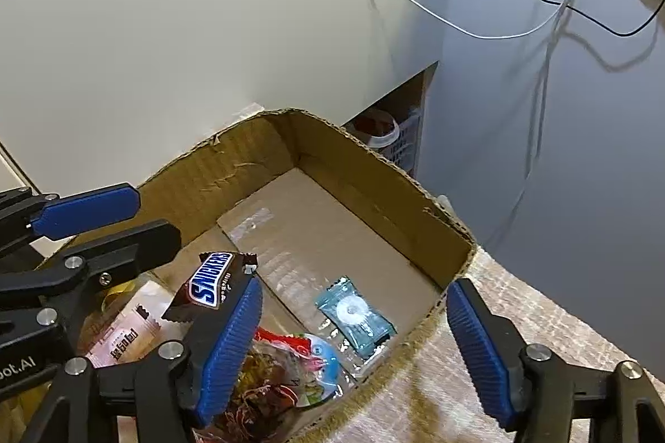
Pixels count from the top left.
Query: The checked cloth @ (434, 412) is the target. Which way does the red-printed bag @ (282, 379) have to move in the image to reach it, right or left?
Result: Right
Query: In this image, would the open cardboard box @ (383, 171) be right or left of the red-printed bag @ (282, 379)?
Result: Right
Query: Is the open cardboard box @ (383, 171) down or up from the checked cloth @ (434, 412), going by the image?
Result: Up
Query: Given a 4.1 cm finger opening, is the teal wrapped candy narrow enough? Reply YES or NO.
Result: YES
